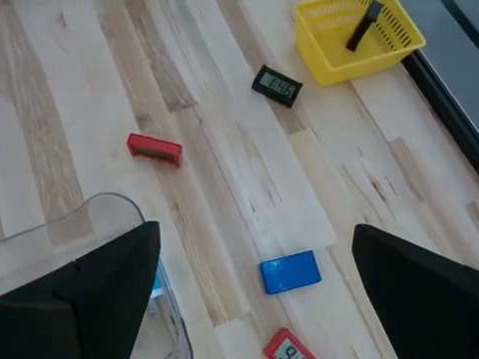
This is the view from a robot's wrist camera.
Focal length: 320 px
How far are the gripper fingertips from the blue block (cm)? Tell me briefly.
Close to 26.8 centimeters.
